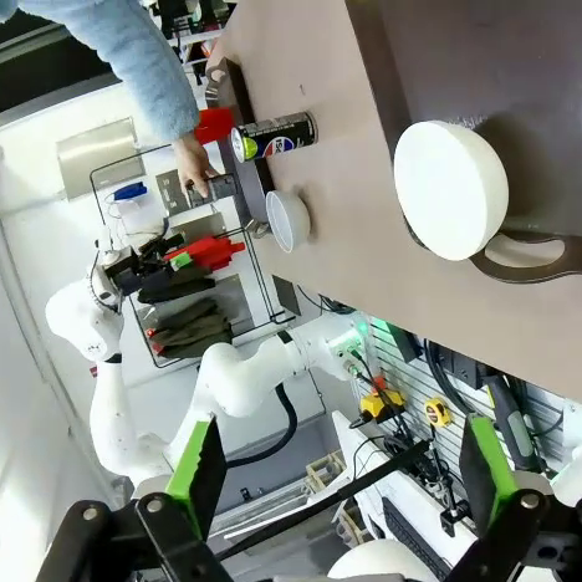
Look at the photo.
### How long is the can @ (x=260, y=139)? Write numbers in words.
twelve centimetres

